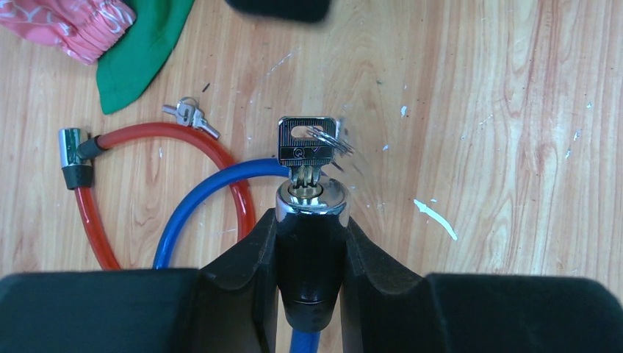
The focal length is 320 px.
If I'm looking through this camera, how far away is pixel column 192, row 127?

27 cm.

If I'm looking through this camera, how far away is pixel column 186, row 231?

27 cm.

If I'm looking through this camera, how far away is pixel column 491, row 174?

19 cm.

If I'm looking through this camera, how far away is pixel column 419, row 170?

20 cm.

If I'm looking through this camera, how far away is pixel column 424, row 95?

20 cm.

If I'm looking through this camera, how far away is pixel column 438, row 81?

20 cm.

